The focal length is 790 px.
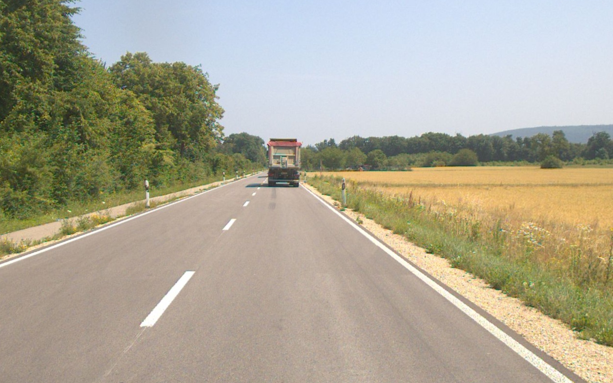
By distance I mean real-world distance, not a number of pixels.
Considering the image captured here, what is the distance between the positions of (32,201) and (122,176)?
18454 mm

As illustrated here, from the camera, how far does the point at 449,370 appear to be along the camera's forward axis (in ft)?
20.3

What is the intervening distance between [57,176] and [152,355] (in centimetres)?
2777

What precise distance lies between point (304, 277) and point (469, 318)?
3395 millimetres

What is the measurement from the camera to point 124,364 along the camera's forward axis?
632 cm

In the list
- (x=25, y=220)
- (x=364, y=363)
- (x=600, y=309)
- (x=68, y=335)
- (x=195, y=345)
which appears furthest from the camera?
(x=25, y=220)

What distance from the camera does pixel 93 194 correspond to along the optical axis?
1582 inches

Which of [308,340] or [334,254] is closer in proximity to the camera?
[308,340]

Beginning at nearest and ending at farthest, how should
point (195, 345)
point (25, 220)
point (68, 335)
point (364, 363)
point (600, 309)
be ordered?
point (364, 363)
point (195, 345)
point (68, 335)
point (600, 309)
point (25, 220)

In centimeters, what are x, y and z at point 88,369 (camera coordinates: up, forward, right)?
(-130, 602, -166)

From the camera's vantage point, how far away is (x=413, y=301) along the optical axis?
9388mm

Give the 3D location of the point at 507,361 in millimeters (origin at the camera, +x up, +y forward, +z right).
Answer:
(-1330, 6553, 1650)

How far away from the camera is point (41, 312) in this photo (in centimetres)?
861

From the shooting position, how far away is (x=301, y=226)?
67.6 feet

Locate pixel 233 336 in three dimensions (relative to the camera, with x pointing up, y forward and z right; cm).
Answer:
(-128, 734, -68)

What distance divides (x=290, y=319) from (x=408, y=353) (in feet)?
5.94

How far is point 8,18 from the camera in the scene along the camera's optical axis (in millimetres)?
32609

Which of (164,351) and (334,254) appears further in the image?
(334,254)

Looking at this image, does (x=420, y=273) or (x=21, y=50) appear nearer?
(x=420, y=273)

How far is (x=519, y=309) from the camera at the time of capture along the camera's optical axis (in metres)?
9.53

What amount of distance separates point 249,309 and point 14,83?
89.7 feet

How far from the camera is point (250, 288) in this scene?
1013 centimetres

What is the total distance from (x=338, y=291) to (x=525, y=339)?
10.4ft
